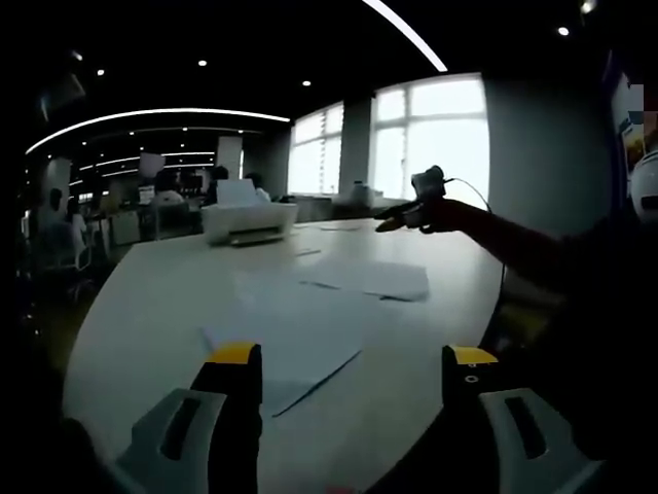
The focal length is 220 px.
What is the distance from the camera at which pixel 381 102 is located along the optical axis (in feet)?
8.759

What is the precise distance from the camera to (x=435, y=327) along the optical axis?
1.055ft

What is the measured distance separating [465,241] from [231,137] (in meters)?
5.821

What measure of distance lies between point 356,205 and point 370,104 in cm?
166.8

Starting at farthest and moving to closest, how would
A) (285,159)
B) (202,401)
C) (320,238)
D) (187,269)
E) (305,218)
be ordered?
(285,159), (305,218), (320,238), (187,269), (202,401)

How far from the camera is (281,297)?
15.64 inches

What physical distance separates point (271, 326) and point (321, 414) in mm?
172

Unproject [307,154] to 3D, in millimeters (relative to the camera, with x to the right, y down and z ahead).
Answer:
(-776, -1852, 4007)

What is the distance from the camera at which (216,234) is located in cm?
73.9

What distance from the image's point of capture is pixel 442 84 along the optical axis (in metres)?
1.968

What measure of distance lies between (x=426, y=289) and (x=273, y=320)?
332 mm

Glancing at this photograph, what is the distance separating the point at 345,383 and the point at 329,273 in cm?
34.9

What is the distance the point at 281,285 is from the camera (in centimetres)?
45.3

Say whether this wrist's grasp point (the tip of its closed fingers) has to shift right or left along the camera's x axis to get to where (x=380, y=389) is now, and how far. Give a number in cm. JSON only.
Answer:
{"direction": "right", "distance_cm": 4.0}

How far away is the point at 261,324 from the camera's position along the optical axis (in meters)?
0.305

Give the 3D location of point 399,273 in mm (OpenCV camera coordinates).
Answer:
(140, 68, 565)

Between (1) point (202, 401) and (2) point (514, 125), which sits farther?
(2) point (514, 125)

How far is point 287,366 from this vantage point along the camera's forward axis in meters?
0.227

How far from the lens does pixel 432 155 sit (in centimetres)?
231.1

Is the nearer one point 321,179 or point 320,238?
point 320,238

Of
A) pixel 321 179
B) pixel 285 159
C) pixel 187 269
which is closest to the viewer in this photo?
pixel 187 269

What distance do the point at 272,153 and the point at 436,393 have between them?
5.782 meters

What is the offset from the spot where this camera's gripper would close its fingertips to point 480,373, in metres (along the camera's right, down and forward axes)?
(0.061, 0.004, -0.054)

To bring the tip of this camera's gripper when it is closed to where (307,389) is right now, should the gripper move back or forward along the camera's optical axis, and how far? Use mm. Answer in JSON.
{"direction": "forward", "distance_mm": 72}

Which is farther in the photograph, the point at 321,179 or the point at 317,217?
the point at 321,179

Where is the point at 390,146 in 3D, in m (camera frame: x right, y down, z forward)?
(0.595, -1.388, 2.715)

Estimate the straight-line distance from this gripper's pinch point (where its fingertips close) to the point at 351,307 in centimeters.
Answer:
26.8
